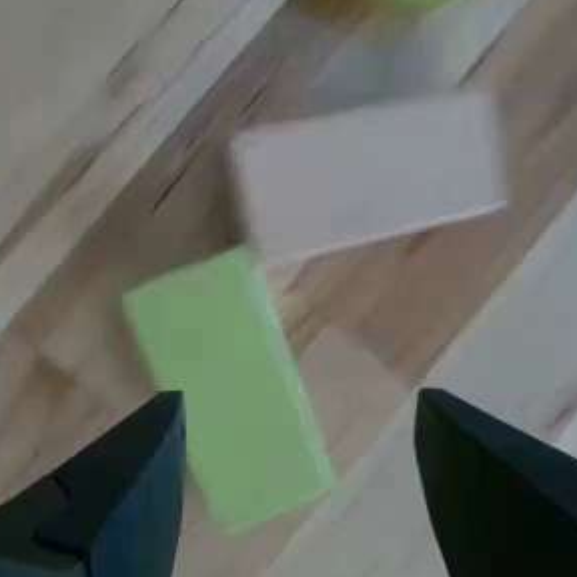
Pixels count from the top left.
**Sweeping the light green bar closer to the tan block located at [371, 173]: fingers go on which side of the light green bar, right or left, in the camera view? Return JSON.**
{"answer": "left"}

**Scanning the photo from top to bottom, do you reach the tan block located at [371, 173] after the light green bar? Return JSON.**
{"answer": "no"}

**If you stuck a marker halfway between the light green bar and the tan block located at [371, 173], which side of the marker would the light green bar be on, right or left? Return JSON.**
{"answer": "left"}

**If pixels are streamed from the bottom row upward, does the light green bar arrive after the tan block located at [371, 173]? Return JSON.**
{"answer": "no"}

